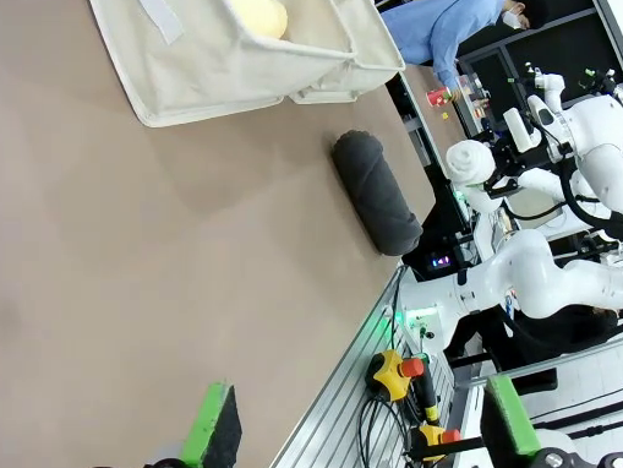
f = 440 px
For a two-finger grasp, how wide is the dark grey towel at (394, 229) (cm)?
About 7.6 cm.
Depth of the dark grey towel at (394, 229) from the viewer (cm)?
About 69.2 cm.
Give me a length estimate for the dark grey towel at (394, 229). (in cm)
About 21.2 cm.
